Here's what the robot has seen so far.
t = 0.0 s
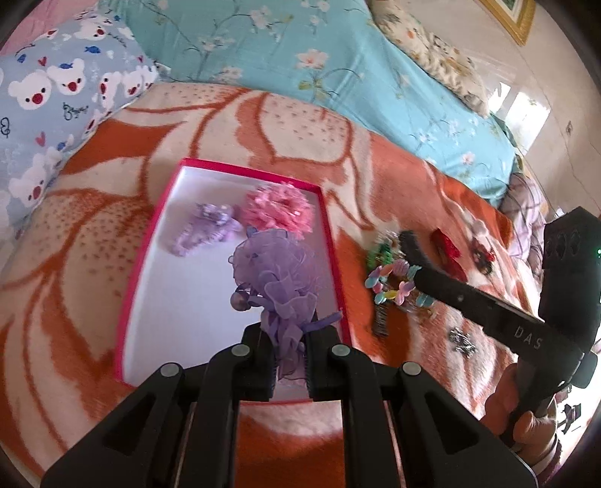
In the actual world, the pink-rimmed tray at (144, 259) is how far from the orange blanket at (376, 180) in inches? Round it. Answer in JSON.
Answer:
{"answer_in": 18}
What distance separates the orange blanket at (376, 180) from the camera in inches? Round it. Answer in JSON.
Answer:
{"answer_in": 19}
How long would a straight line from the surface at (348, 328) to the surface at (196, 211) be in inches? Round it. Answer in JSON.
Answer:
{"answer_in": 8}
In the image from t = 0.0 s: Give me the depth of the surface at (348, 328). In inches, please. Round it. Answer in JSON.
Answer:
{"answer_in": 9}
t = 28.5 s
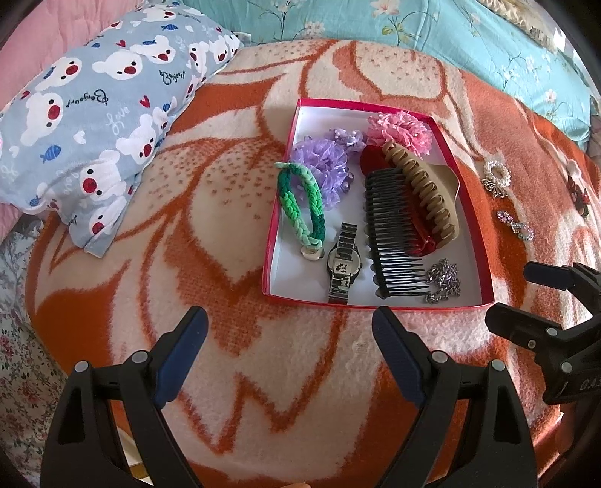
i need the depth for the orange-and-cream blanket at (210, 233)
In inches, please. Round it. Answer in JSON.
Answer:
{"answer_in": 9}
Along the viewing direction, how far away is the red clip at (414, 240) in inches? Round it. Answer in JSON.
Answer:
{"answer_in": 8}
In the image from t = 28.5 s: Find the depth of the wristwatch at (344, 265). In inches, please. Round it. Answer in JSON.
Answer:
{"answer_in": 8}
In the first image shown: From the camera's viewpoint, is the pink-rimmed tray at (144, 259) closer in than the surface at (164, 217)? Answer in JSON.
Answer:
{"answer": true}
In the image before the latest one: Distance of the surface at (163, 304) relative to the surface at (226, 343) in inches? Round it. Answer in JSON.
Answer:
{"answer_in": 3}
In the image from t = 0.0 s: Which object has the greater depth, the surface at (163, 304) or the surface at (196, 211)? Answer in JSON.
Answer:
{"answer": "surface at (196, 211)"}
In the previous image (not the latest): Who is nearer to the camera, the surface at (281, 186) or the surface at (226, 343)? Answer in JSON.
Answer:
{"answer": "surface at (226, 343)"}
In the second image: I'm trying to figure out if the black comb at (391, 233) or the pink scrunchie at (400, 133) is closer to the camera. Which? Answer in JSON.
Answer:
{"answer": "black comb"}
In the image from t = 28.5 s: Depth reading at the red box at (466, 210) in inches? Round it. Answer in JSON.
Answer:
{"answer_in": 8}
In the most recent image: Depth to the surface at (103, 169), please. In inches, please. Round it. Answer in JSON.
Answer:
{"answer_in": 8}
